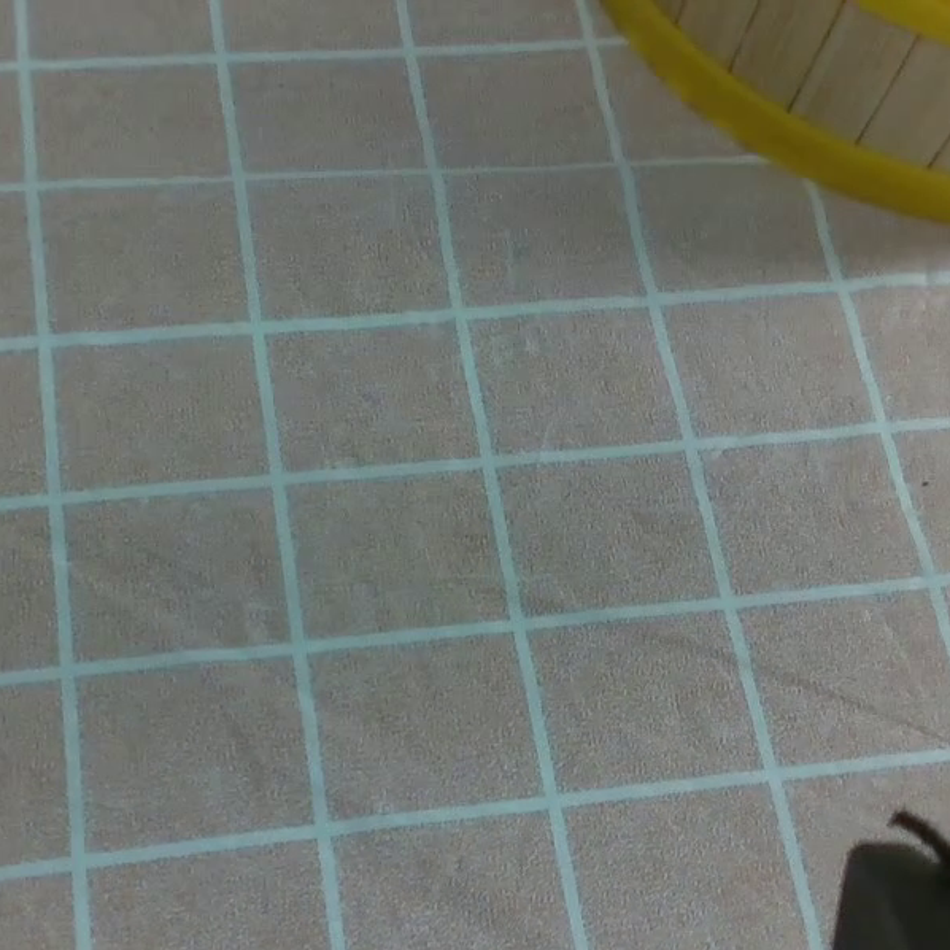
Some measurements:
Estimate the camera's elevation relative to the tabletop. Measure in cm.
28.2cm
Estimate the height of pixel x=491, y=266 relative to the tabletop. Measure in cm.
0.0cm
